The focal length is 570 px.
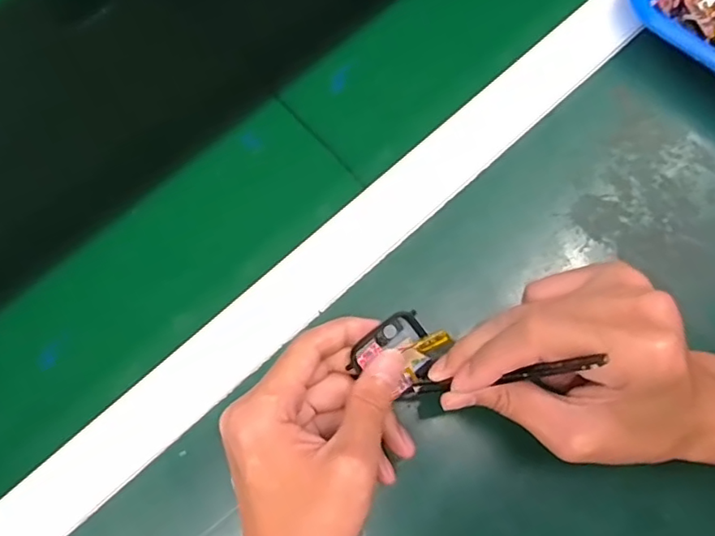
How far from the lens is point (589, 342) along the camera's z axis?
234mm

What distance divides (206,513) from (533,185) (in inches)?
11.16

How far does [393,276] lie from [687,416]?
0.550 ft

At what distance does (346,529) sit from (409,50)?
0.330 metres

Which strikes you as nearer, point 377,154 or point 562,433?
point 562,433

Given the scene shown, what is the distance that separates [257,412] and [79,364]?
17.0cm

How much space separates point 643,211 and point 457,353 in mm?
178

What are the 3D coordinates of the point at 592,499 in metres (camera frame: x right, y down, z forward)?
(0.131, 0.130, 0.323)

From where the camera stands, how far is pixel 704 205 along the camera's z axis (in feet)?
1.214

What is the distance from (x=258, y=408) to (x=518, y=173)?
0.228 metres

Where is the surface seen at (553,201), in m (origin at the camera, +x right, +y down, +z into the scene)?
(0.126, -0.043, 0.374)

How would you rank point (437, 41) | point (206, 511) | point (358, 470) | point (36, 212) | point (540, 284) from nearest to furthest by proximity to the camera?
point (358, 470)
point (540, 284)
point (206, 511)
point (437, 41)
point (36, 212)

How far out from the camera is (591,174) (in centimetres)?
37.8

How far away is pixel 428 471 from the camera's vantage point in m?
0.327

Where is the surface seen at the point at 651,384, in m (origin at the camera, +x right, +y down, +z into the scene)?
(0.119, 0.048, 0.235)

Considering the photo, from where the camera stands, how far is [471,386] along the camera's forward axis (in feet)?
0.865

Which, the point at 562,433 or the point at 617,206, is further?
the point at 617,206

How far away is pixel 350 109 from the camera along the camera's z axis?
0.400 meters

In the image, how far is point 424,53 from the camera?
42.7 centimetres

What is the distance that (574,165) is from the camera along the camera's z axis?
0.381 meters

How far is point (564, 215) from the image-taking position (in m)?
0.371

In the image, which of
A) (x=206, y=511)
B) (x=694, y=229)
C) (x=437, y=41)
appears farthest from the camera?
(x=437, y=41)

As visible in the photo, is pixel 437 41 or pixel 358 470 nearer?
pixel 358 470
